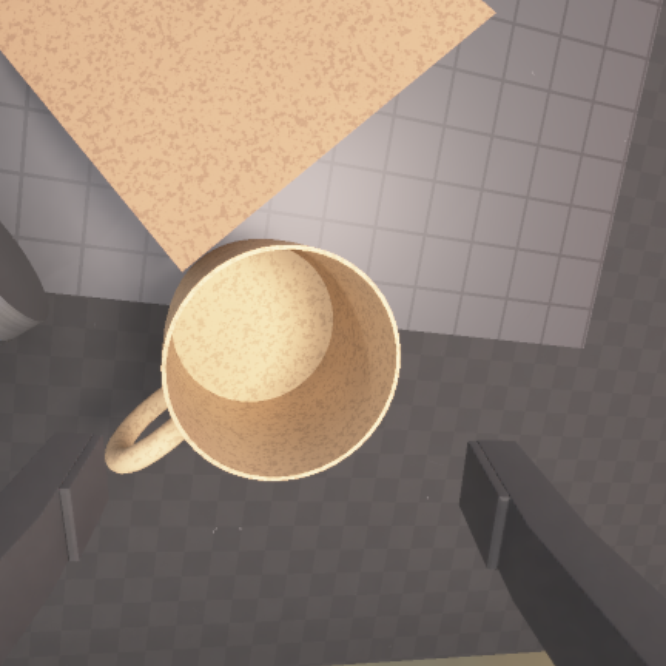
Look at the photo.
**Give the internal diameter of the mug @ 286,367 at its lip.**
~8.8 cm

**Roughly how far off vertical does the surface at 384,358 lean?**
~0°

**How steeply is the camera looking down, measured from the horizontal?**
~68°

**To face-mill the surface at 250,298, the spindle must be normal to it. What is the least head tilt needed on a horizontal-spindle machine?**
~90°

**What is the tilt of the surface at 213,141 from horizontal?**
~28°

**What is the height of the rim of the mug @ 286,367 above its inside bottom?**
~7.6 cm

